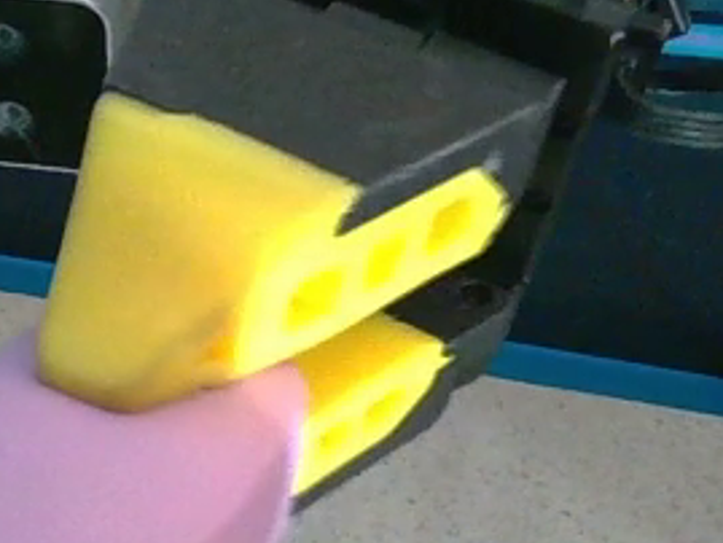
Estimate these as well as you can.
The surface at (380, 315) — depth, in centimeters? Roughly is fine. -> 17 cm
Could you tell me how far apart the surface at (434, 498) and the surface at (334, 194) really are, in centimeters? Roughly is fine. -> 46 cm
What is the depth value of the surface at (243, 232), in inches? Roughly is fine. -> 5 in
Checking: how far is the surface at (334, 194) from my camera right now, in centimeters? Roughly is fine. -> 12 cm
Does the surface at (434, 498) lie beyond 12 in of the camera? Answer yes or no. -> Yes
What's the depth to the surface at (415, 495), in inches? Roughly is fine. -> 22 in
